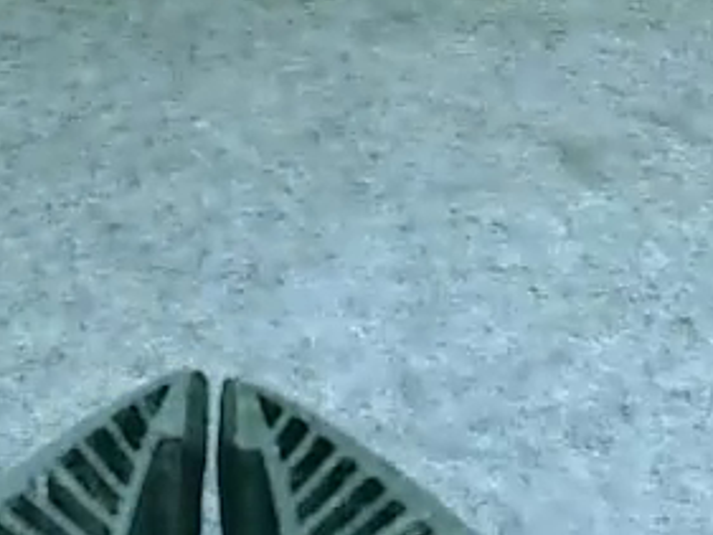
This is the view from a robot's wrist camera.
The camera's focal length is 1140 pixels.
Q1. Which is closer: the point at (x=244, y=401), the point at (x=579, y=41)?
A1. the point at (x=244, y=401)

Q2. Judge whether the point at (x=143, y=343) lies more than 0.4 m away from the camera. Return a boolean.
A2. false

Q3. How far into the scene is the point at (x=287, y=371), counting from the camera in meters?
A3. 0.244 m

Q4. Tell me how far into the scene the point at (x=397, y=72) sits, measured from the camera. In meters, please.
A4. 0.317 m

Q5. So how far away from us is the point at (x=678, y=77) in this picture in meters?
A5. 0.329 m

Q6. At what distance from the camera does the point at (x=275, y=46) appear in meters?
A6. 0.319 m

